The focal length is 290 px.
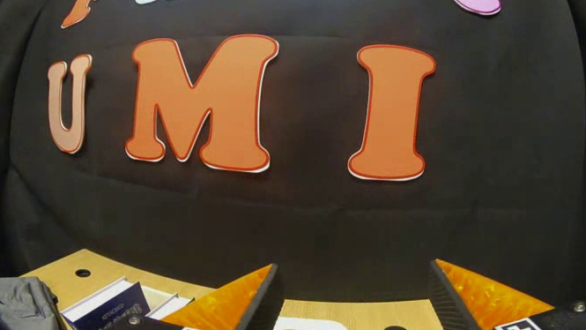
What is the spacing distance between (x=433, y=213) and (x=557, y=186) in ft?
1.28

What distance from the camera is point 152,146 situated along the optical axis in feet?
2.01

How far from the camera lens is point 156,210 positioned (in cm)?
65.1

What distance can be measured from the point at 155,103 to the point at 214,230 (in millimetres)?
357

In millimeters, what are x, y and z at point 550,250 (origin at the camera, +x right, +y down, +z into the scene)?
(715, 301, 526)

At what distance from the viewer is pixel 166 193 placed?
637 millimetres

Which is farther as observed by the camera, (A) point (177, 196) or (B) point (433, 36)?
(A) point (177, 196)

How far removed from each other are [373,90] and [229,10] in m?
0.39

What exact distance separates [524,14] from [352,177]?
696mm

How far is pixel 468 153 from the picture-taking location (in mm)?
534

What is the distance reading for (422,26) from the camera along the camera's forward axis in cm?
50.7

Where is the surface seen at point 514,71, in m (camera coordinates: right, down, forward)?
(0.524, -0.257, 0.493)

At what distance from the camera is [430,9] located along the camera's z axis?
0.50 m

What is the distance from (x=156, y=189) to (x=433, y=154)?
64.8cm

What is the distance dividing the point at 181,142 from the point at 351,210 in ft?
1.34

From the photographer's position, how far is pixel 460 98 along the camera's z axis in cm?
52.1

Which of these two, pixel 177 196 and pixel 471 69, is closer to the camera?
pixel 471 69

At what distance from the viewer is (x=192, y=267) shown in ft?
2.21

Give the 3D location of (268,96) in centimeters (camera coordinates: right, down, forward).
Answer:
(-5.3, -15.6, 56.0)

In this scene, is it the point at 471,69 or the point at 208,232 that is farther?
the point at 208,232

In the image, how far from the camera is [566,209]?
1.668 ft
